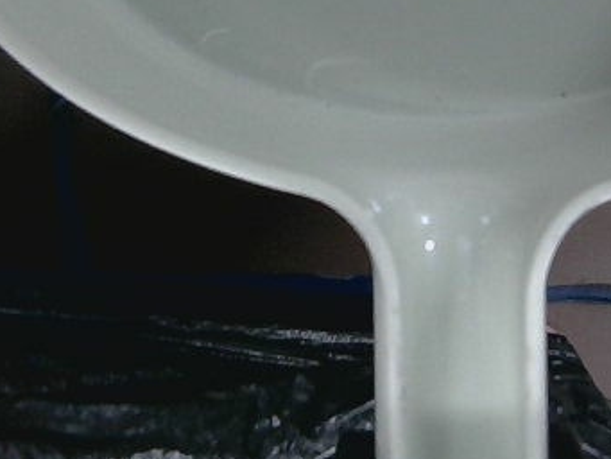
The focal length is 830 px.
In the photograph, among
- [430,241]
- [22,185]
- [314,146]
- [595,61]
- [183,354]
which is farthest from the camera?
[22,185]

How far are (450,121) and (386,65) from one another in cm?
2.2

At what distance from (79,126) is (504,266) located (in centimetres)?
17.5

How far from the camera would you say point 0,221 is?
284 mm

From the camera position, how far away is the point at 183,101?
165mm

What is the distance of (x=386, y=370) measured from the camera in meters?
0.137

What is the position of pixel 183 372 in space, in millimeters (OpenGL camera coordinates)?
(-30, -35, -213)

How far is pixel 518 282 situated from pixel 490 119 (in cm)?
5.7

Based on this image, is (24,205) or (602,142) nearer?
(602,142)

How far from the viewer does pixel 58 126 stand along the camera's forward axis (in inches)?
10.68

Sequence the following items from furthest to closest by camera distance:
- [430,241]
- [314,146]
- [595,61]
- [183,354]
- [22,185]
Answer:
[22,185], [183,354], [595,61], [314,146], [430,241]

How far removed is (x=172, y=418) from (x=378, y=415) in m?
0.079

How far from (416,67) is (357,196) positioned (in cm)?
6.0

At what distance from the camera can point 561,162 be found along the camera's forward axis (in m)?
0.150

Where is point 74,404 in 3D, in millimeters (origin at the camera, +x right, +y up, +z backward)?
(-55, -41, -208)

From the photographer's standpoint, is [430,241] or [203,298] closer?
[430,241]

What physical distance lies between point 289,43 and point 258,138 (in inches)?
1.64

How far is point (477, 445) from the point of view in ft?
0.431

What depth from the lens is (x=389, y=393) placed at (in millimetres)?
136

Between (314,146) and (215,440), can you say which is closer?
(314,146)

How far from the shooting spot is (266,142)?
0.157 meters

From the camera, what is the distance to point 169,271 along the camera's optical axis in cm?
28.8

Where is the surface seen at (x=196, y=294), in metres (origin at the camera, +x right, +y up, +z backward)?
(-0.037, -0.022, -0.290)
